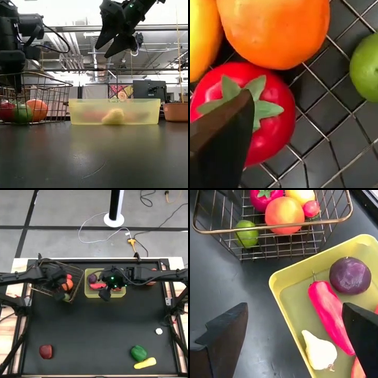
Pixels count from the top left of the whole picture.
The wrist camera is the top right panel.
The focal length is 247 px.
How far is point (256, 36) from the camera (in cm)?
13.5
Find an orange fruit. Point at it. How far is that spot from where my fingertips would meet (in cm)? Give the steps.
Where the fingertips would meet: at (319, 101), depth ≈ 11.0 cm
Orange fruit: at (272, 2), depth ≈ 13.0 cm
Ahead = object depth − fingertip depth = 13.0 − 11.0 = 2.0 cm
Right of the fingertips ≈ -2.3 cm
Down from the fingertips ≈ -4.8 cm
Straight-line distance = √(ahead² + right² + down²) = √(2.0² + (-2.3)² + (-4.8)²) = 5.7 cm
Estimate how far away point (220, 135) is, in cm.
7.0
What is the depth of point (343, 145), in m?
0.201
